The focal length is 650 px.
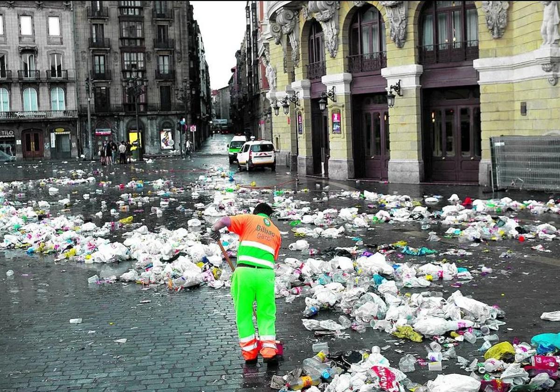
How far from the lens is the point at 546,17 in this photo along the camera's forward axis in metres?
19.5

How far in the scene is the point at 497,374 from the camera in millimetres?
6363

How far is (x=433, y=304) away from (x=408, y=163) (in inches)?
703

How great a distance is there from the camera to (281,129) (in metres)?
40.1

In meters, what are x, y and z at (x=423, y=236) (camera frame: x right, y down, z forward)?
(3.09, 0.88, 14.05)

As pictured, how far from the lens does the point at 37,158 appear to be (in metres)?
66.6

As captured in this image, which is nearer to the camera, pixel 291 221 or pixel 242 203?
pixel 291 221

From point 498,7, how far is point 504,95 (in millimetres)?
3051

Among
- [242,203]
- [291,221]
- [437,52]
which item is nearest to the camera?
[291,221]

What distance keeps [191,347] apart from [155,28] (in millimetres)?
66451

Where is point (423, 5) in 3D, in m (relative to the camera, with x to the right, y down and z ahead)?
(5.48, -7.29, 25.08)

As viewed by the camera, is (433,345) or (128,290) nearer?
(433,345)

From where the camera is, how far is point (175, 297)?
9914mm

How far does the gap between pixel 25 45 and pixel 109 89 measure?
9.09m

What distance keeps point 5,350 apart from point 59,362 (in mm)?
907

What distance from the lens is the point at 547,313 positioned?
8.13 m

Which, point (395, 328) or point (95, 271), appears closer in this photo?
point (395, 328)

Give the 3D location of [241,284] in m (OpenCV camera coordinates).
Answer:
(-0.41, 0.95, 6.98)

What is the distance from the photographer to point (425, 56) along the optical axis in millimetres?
25328

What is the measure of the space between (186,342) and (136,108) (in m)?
53.0

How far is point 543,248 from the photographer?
12305 mm

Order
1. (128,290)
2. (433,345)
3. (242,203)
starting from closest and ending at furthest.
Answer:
(433,345) < (128,290) < (242,203)

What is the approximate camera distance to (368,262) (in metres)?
10.6
